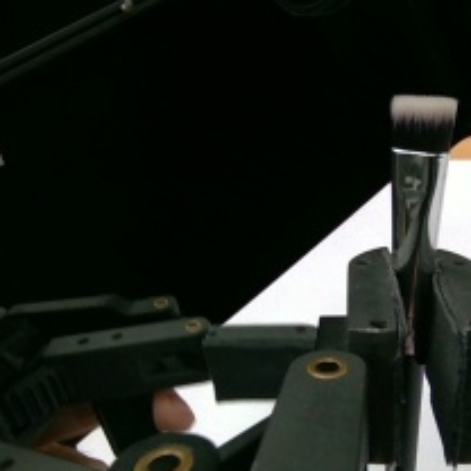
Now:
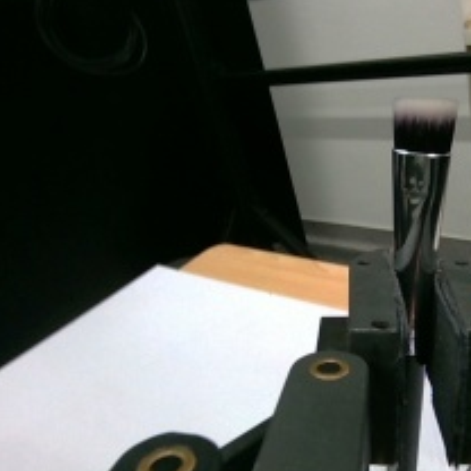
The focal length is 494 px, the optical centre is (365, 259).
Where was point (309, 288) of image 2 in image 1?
out of view
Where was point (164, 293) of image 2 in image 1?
hidden
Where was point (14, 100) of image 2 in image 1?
[256, 55]
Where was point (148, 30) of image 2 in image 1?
out of view
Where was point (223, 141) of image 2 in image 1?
[434, 60]
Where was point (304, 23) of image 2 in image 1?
out of view
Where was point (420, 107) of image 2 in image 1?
moved
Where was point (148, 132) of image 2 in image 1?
[364, 65]
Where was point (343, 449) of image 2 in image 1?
on the gripper
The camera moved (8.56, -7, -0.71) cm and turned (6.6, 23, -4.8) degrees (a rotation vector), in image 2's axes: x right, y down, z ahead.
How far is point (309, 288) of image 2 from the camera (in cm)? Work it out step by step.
Same point in image 1: out of view, so can't triangulate
Estimated depth ~ 56.6 cm
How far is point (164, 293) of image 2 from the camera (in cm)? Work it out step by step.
Same point in image 1: hidden, so can't triangulate
Estimated depth ~ 58.2 cm
